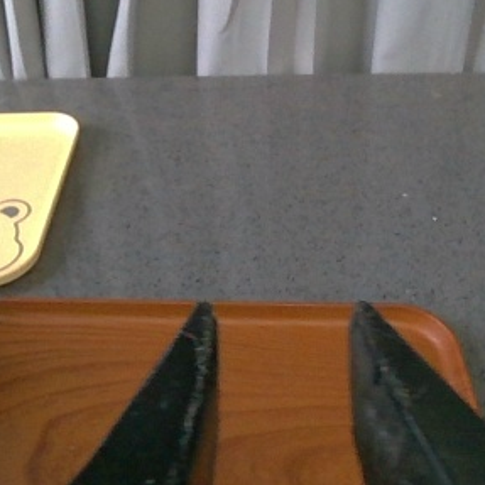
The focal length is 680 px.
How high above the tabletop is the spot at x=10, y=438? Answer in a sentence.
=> It's 0.0 inches up.
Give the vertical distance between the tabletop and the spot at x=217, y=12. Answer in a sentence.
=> Its height is 3.0 inches.
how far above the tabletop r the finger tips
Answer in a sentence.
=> The drop is 9.5 inches.
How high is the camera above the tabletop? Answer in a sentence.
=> It's 12.4 inches up.
